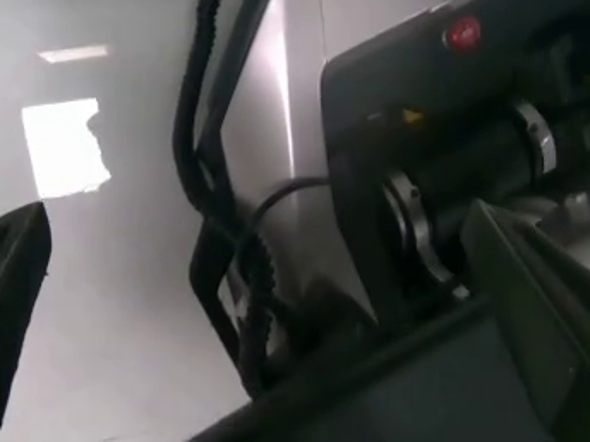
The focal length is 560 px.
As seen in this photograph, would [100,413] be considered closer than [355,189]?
No

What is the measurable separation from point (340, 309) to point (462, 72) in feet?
0.71

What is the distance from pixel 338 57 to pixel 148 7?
0.800ft

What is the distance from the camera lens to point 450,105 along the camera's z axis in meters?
0.50

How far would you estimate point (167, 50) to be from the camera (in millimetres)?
574

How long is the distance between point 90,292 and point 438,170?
39.0cm

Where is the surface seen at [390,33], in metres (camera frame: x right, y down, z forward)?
(0.070, -0.141, 0.438)

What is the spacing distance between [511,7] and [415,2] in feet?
0.27

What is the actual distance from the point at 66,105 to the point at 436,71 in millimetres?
357

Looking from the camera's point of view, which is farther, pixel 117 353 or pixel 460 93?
pixel 117 353

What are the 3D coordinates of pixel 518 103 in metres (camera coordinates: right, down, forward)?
(0.203, -0.107, 0.545)

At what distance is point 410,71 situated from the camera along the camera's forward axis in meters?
0.45

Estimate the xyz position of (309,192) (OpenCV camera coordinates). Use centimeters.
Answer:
(0.9, -2.2, 43.6)

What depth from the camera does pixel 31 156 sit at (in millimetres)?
549

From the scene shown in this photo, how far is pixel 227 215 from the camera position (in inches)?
16.99

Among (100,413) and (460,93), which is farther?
(100,413)

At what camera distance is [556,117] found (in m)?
0.57

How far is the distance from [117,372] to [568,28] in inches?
22.75

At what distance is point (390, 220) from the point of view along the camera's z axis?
52.8cm

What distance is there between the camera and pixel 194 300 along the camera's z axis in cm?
64.9

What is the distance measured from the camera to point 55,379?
617 mm
